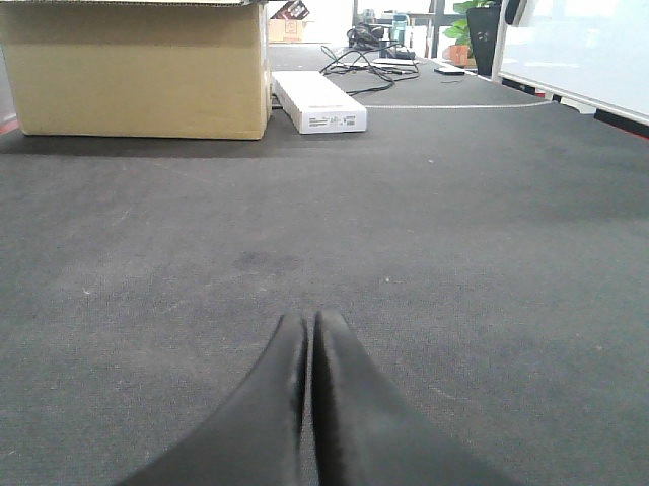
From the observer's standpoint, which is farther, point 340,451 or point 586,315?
point 586,315

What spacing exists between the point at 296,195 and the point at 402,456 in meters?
0.643

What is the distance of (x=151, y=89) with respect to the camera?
3.053ft

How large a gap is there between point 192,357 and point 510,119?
101.5cm

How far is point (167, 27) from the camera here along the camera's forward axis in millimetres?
875

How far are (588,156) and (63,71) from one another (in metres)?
0.944

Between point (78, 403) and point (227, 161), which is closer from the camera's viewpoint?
point (78, 403)

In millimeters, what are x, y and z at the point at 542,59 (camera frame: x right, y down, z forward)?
(662, -474, 1478)

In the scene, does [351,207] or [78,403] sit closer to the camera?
[78,403]

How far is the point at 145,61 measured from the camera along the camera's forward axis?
0.905m

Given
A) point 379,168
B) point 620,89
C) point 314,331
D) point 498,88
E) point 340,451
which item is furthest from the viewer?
point 498,88

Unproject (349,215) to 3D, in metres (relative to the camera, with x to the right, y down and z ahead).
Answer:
(0.045, -0.008, 0.643)

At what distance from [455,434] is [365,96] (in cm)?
122.5

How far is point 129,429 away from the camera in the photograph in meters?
0.318

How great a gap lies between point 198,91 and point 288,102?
0.879ft

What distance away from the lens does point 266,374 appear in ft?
0.288

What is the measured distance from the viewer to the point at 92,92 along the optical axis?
92.4 cm

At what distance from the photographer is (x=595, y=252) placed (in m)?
0.552

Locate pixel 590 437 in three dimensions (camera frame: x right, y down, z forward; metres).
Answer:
(0.172, 0.136, 0.316)

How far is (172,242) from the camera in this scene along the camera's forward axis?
1.845 ft

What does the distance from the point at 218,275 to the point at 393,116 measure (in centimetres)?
81.4

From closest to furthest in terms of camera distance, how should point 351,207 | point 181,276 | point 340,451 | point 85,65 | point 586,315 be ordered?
point 340,451 → point 586,315 → point 181,276 → point 351,207 → point 85,65

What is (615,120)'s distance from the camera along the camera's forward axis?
1.168 m
